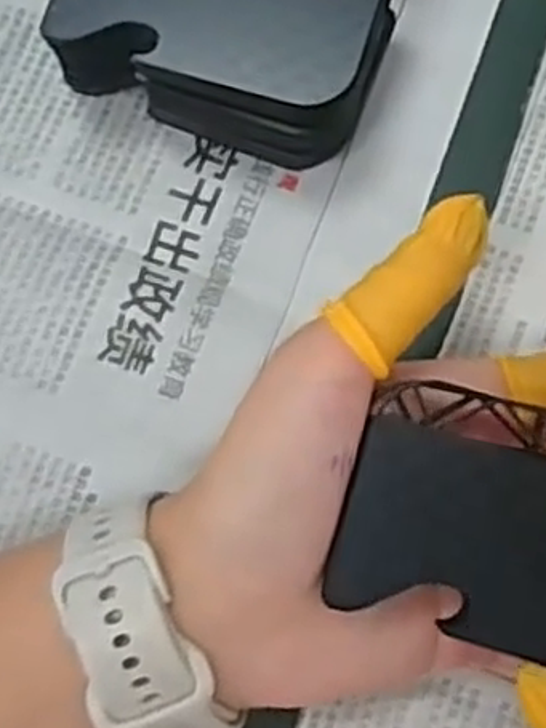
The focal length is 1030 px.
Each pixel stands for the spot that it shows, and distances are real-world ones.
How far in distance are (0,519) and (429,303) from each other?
14.2 cm

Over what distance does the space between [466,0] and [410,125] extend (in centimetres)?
4.5

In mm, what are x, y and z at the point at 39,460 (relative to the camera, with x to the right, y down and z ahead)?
(-65, 26, 301)

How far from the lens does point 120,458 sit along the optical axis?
29.9 cm

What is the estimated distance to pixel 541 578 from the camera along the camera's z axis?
0.773 feet

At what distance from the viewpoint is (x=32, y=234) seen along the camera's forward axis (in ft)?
1.027

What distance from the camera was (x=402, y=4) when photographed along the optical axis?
31.5 centimetres

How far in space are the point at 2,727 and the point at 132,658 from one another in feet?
0.119

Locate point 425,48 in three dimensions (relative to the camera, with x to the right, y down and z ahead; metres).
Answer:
(0.048, -0.099, 0.313)

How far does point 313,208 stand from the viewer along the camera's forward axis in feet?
1.013

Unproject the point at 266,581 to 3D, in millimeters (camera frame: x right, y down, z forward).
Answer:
(-1, 47, 232)

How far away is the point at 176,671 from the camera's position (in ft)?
0.771

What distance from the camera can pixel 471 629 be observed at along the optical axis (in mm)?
234

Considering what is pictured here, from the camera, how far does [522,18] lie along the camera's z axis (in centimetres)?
31.0

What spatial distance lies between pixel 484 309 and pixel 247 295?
7.0 centimetres

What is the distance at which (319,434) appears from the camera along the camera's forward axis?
0.229 m
